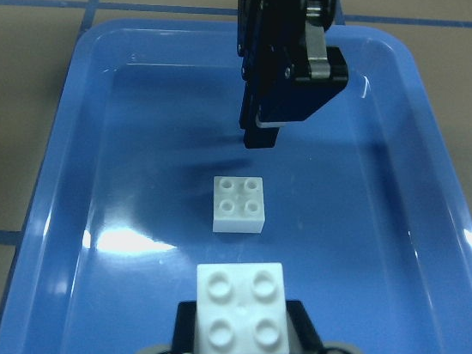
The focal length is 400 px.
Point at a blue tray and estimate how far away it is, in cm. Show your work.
Location: (369, 231)
Endpoints: (33, 204), (465, 204)
Apparent span = 465 - 33 = 432 px
Physical span ≈ 26.0 cm
Distance from the camera = focal length × physical span / apparent span = 400 × 26.0 / 432 = 24.1 cm
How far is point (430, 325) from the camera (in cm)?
23.4
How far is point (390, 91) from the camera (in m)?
0.308
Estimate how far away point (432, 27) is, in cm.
37.3
